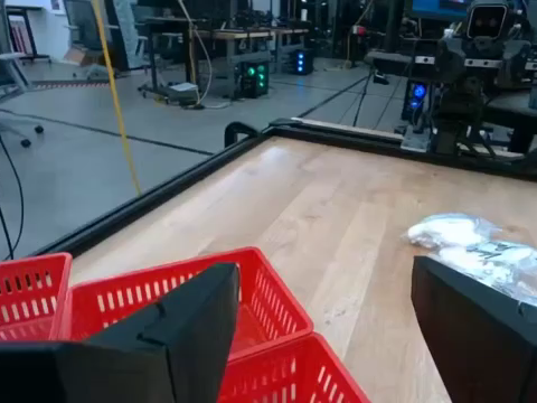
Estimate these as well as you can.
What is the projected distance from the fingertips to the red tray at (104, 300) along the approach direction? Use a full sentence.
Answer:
Ignoring sideways offset, the red tray at (104, 300) is ahead of the fingertips along the gripper's pointing direction by 143 mm.
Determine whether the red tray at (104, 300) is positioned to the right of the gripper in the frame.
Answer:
no
